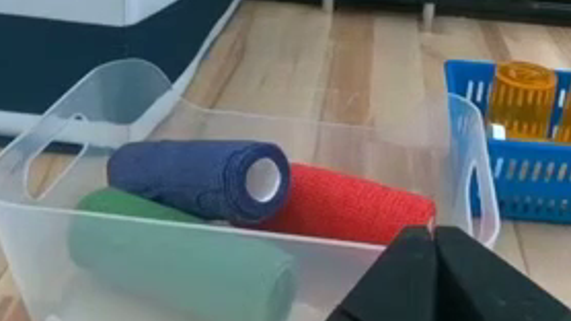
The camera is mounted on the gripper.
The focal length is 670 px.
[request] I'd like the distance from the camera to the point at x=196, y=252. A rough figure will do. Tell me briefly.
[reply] In camera coordinates, the point at x=196, y=252 has a depth of 24 centimeters.
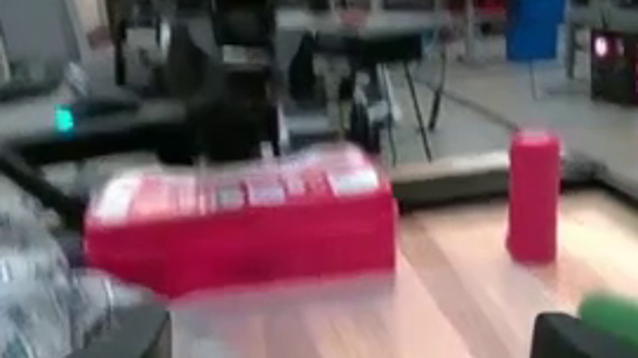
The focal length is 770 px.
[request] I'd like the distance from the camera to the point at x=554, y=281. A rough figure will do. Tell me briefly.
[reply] In camera coordinates, the point at x=554, y=281 has a depth of 60 centimeters.
